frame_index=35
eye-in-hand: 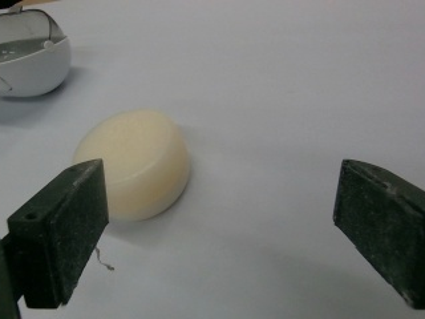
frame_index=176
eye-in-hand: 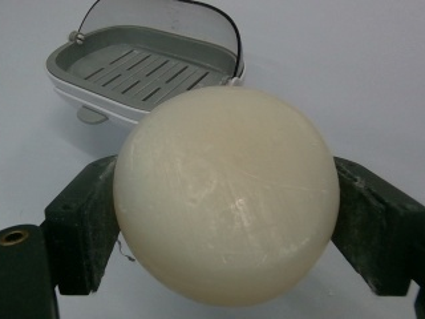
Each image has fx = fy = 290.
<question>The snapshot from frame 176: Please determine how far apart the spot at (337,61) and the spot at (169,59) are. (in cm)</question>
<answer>12.6</answer>
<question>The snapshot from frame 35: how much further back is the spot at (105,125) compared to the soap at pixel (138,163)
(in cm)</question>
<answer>2.4</answer>
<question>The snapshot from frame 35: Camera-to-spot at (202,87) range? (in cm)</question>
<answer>23.4</answer>
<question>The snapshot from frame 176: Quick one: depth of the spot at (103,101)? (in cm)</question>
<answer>15.5</answer>
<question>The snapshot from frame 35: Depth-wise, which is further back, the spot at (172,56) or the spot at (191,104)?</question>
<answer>spot at (172,56)</answer>
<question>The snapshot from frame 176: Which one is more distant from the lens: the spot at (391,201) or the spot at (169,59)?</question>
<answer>spot at (169,59)</answer>
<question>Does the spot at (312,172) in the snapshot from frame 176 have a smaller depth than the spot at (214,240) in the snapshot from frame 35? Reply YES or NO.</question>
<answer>YES</answer>
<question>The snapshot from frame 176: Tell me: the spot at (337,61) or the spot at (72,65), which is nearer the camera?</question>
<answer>spot at (72,65)</answer>
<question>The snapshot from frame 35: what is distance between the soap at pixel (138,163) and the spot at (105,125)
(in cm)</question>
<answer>4.2</answer>
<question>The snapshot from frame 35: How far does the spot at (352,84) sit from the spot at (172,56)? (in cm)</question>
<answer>16.3</answer>
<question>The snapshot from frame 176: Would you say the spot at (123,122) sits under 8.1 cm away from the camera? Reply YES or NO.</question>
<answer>NO</answer>
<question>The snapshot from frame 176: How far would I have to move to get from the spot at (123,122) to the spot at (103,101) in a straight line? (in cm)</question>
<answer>1.6</answer>
